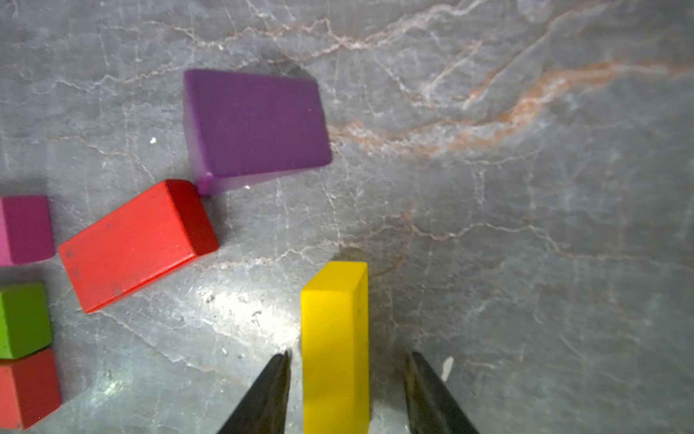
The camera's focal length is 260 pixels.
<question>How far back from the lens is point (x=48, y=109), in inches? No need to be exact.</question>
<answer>5 in</answer>
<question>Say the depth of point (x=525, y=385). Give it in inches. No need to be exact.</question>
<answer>4 in</answer>
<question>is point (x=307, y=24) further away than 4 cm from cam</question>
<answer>yes</answer>
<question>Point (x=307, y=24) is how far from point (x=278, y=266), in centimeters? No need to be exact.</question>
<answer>8 cm</answer>
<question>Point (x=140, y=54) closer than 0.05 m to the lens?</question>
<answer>no</answer>
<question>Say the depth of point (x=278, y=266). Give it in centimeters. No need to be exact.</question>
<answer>10 cm</answer>
